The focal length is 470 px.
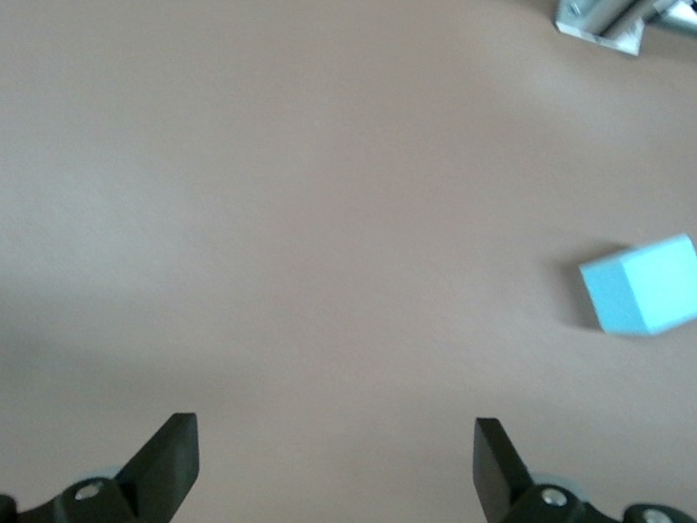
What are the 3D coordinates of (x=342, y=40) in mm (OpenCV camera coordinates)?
(-5, -193, 410)

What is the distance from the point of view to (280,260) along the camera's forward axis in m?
0.384

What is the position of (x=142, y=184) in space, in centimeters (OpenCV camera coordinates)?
(-16.6, -6.2, 38.5)

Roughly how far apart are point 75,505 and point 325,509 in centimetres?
29.6

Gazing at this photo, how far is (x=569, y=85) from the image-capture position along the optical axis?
1.373 feet

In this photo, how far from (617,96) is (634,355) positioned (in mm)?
235

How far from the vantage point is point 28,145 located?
38.3 cm

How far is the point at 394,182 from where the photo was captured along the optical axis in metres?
0.397

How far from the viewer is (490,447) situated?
12.8cm

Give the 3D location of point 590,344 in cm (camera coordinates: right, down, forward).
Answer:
(20.6, 7.1, 38.9)

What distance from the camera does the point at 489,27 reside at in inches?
16.56

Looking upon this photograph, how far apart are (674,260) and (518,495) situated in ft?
1.036

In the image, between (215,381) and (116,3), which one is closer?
(215,381)

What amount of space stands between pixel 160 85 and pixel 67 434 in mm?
285

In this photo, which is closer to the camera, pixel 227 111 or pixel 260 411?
pixel 260 411

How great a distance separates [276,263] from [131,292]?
115mm

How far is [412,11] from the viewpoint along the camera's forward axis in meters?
0.417

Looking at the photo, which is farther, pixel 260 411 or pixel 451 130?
pixel 451 130

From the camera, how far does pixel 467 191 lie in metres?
0.400

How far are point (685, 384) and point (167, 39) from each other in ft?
1.742

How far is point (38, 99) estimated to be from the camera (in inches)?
15.25
